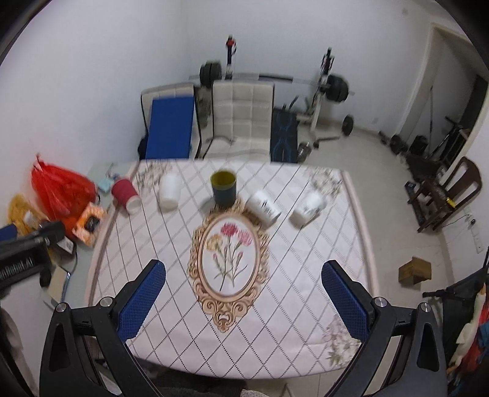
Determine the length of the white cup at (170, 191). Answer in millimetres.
About 145 mm
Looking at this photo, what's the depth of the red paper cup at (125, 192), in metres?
About 0.551 m
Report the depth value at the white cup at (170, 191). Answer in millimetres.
About 568 mm
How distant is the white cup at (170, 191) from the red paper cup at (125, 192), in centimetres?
About 16.6 cm
